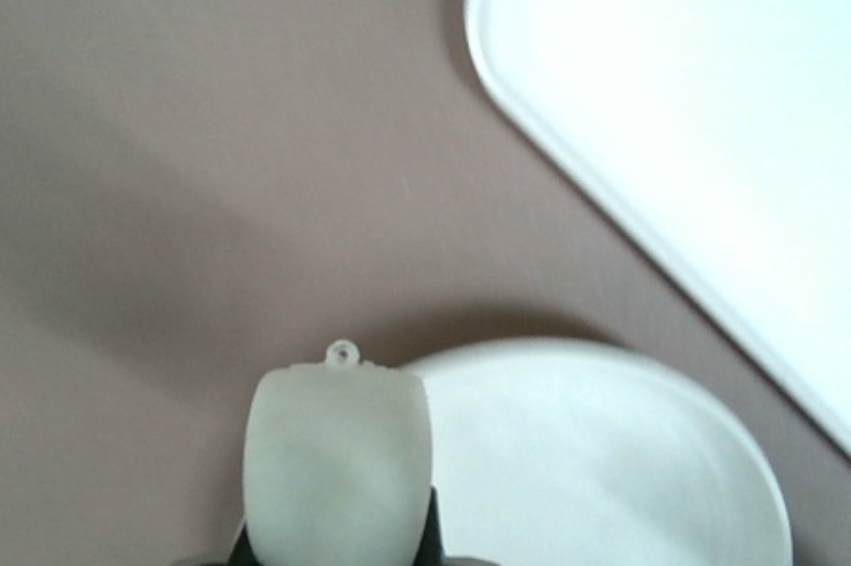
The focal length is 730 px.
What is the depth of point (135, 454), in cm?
24.3
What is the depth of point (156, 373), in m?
0.24
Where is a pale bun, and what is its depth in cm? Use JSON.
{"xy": [338, 471], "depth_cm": 12.6}
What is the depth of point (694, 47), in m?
0.22
